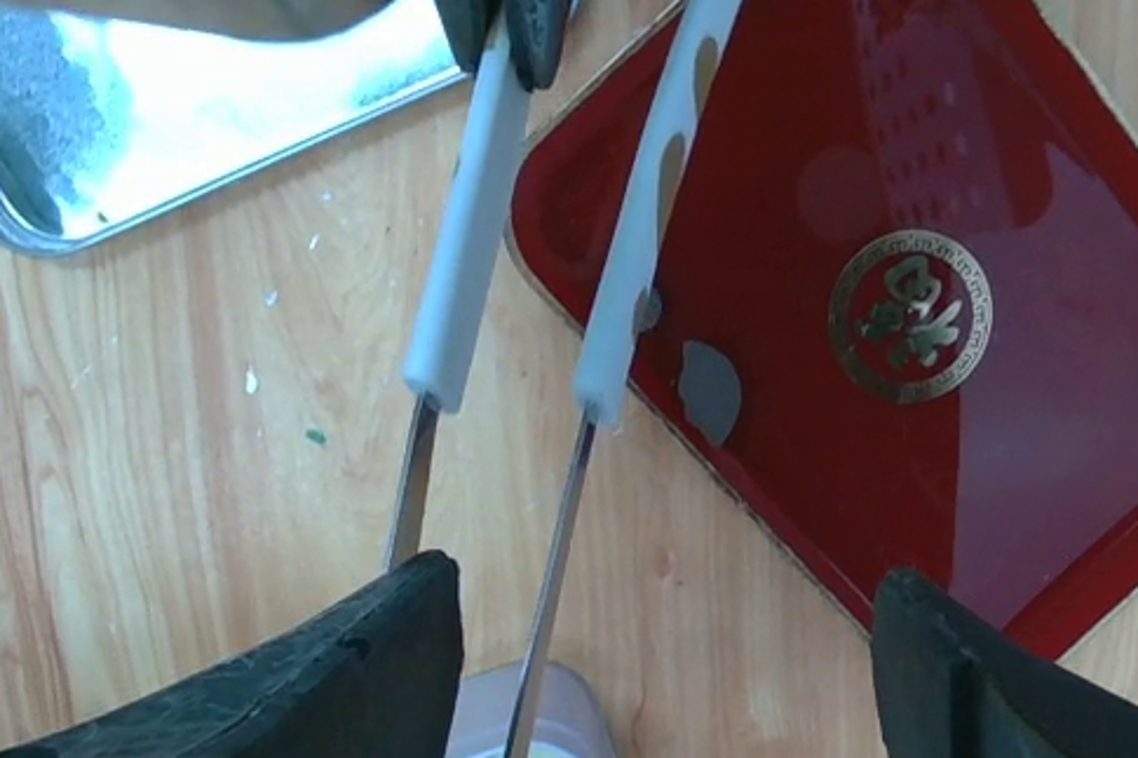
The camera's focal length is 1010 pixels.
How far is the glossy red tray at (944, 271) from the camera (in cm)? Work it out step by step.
Actual size ~ 16.8 cm
Opposite edges: (715, 471), (1112, 116)
Size in the image = sqrt((1112 - 715)**2 + (471 - 116)**2) = 533 px
Distance = focal length * actual size / size in the image = 1010 * 16.8 / 533 = 31.8 cm
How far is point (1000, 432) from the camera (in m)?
0.341
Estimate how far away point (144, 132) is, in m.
0.287
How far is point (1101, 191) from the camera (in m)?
0.329
